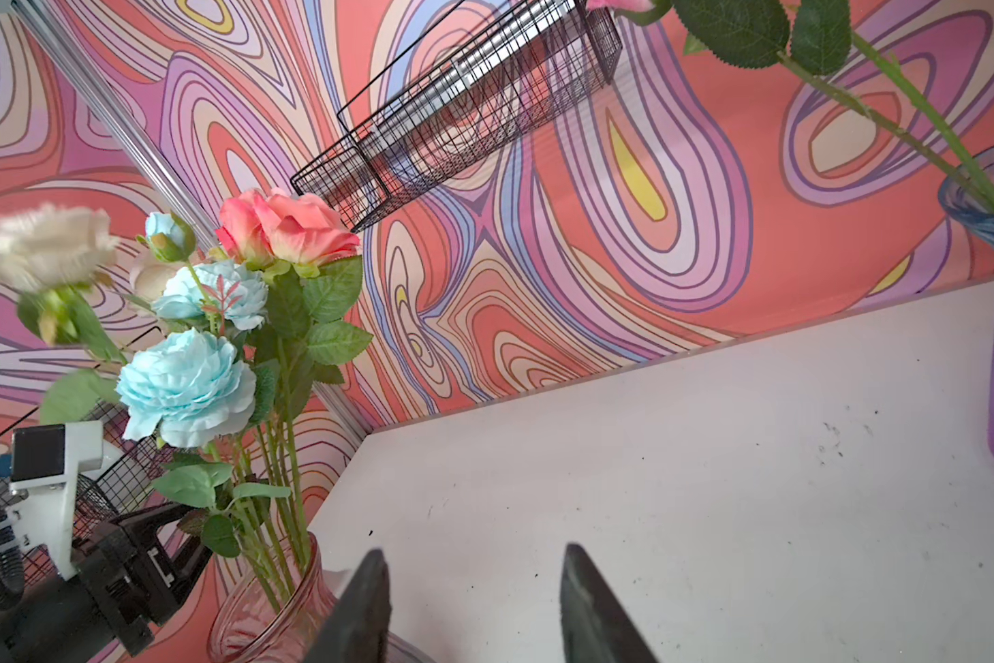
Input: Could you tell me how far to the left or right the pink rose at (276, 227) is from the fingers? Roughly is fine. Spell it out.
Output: fourteen centimetres to the left
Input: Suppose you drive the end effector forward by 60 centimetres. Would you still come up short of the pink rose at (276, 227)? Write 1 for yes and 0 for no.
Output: 0
